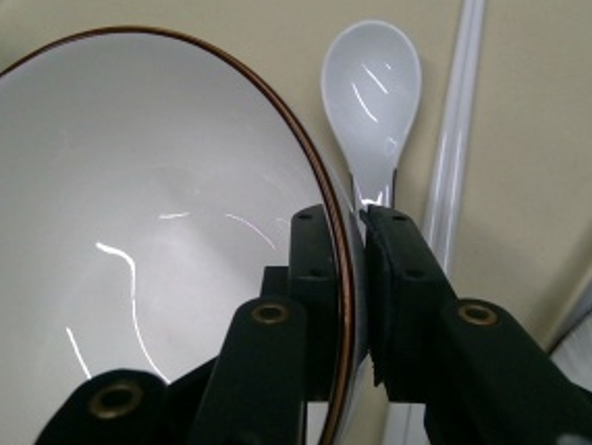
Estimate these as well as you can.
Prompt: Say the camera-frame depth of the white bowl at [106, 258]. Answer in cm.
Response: Approx. 18.3 cm

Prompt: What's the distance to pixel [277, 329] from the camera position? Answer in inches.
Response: Approx. 2.8 in

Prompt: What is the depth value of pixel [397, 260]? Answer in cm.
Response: Approx. 8.4 cm

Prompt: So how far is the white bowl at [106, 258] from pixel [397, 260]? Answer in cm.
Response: Approx. 13.7 cm

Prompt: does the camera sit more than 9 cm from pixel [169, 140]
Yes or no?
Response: Yes

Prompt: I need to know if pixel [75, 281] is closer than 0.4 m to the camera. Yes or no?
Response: Yes

